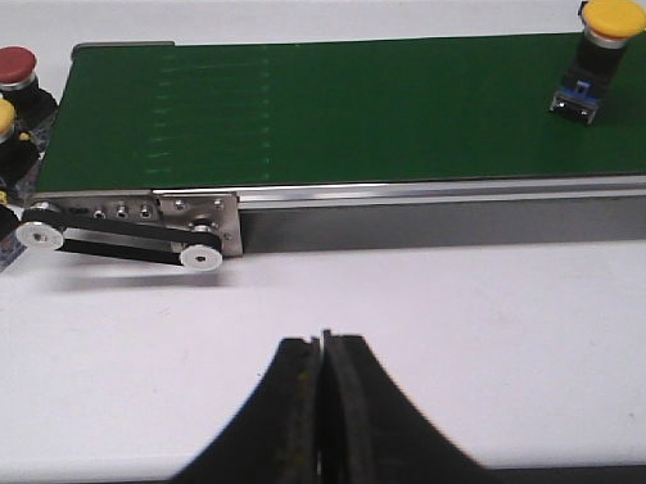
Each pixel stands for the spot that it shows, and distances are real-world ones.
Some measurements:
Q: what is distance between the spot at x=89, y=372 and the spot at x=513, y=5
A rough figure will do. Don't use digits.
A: Fifty-two centimetres.
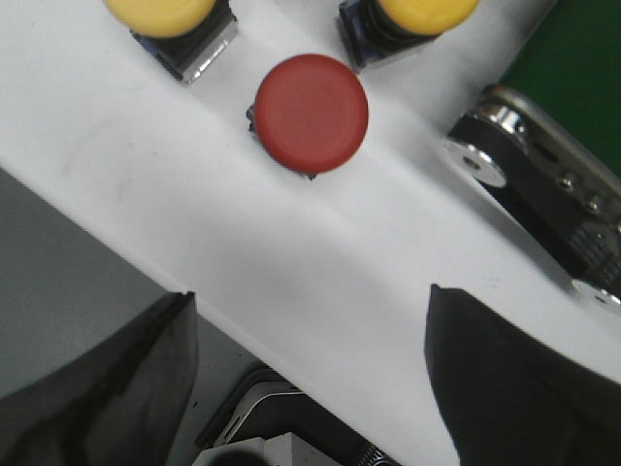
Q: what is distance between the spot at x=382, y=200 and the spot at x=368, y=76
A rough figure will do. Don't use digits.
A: Six centimetres.
